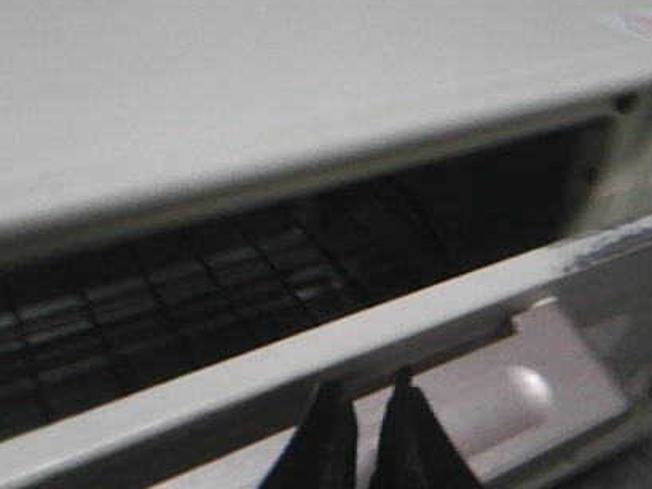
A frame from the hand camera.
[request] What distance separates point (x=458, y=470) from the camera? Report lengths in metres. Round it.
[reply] Approximately 0.09 metres.
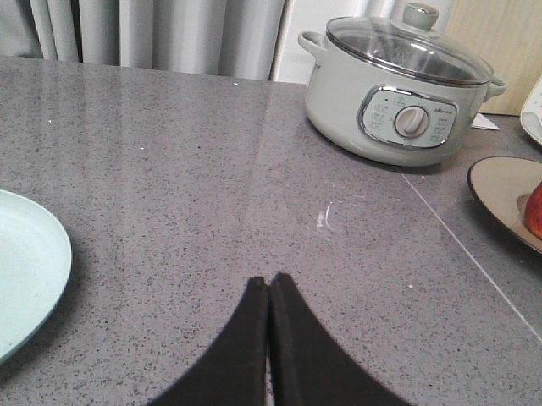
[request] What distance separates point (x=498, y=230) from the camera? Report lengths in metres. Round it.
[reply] Approximately 0.53 metres.
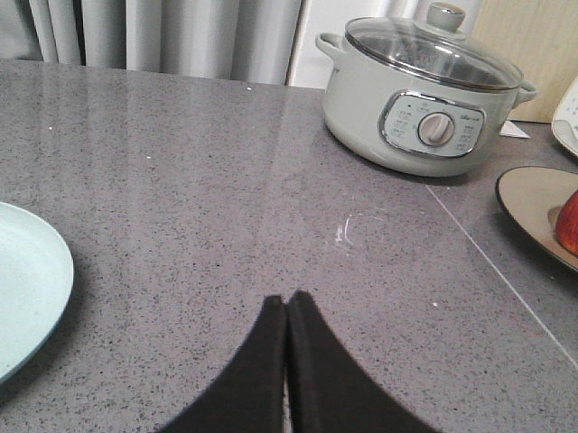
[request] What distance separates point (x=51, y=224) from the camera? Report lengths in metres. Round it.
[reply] Approximately 0.39 metres.
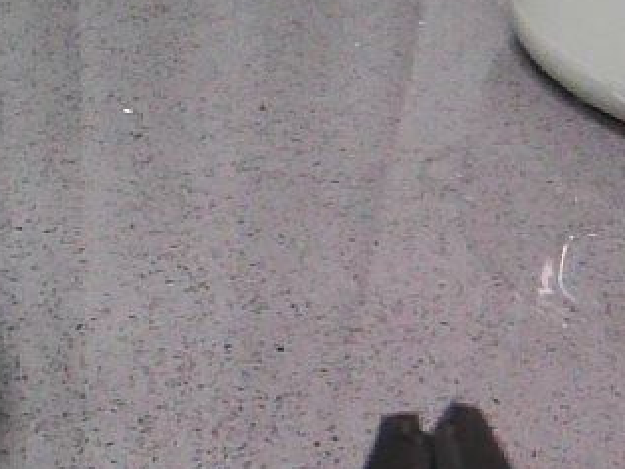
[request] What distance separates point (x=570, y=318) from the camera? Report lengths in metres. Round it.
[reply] Approximately 0.44 metres.
